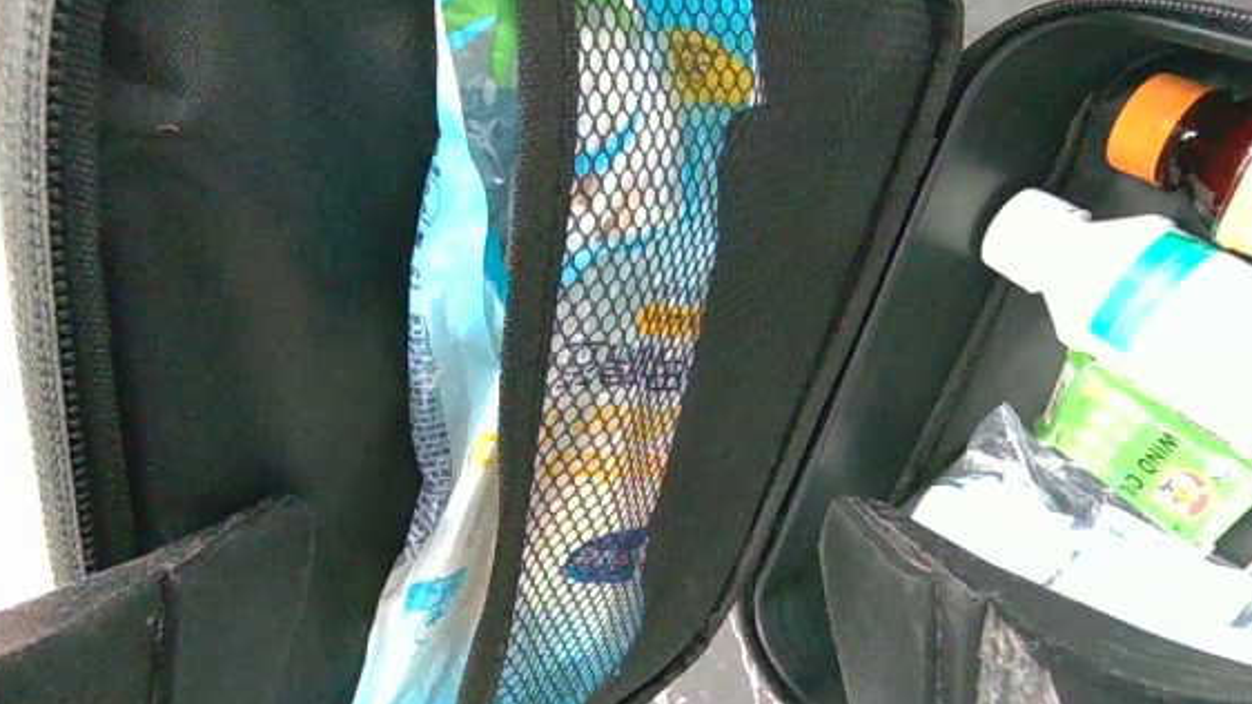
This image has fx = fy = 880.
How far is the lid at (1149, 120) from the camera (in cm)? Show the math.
True size ≈ 1.6 cm
Edge pixels: (1124, 105), (1172, 133)
Size in pixels = √((1172 − 1124)² + (133 − 105)²) = 56 px
Distance = focal length × true size ÷ size in pixels = 880 × 1.6 ÷ 56 = 25.1 cm
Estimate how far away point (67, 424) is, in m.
0.111
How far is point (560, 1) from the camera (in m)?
0.123
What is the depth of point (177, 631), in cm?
10.1
